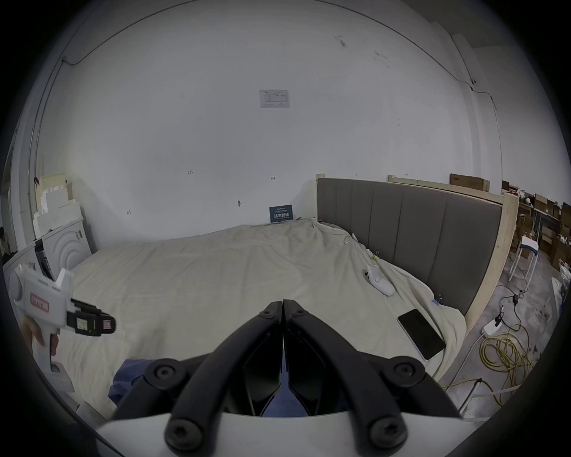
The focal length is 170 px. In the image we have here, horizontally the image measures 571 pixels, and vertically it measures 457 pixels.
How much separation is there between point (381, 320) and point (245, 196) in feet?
3.647

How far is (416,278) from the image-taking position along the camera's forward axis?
0.382 m

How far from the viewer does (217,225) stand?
1208 mm

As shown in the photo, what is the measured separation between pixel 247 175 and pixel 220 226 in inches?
16.79

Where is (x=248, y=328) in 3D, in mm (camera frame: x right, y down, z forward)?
(-18, 48, 71)

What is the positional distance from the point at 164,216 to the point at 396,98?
2479 mm

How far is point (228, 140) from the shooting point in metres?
1.053

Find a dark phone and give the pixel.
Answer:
[421,338]

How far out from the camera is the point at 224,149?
1068mm

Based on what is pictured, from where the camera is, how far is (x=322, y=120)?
1147 mm

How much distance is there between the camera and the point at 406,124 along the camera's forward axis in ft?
4.255

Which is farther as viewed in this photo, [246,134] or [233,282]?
[246,134]

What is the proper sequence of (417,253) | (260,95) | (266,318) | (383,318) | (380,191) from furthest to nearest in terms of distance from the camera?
(260,95)
(380,191)
(417,253)
(383,318)
(266,318)

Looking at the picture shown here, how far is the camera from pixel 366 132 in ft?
4.090

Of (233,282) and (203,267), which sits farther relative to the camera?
(203,267)

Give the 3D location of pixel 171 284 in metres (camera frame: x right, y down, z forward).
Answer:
(-0.441, 0.216, 0.536)

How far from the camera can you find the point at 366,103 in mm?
1158

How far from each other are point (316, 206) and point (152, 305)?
1243mm
